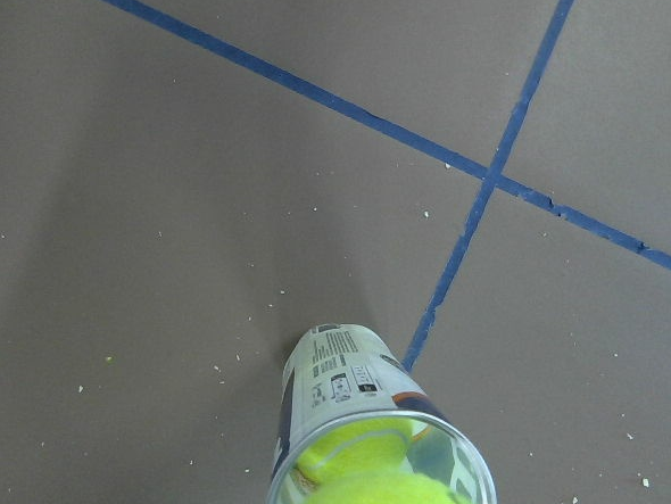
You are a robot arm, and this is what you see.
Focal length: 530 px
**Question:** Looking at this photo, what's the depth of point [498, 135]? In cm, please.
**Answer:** Roughly 38.3cm.

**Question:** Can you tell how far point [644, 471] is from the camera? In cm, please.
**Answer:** The depth is 39.6cm.

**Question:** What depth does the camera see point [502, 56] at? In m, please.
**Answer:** Looks like 0.381m.

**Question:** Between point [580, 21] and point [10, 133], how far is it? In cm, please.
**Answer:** approx 40.8cm

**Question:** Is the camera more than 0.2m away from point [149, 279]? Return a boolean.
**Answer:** true

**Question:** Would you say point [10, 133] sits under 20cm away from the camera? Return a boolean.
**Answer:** false

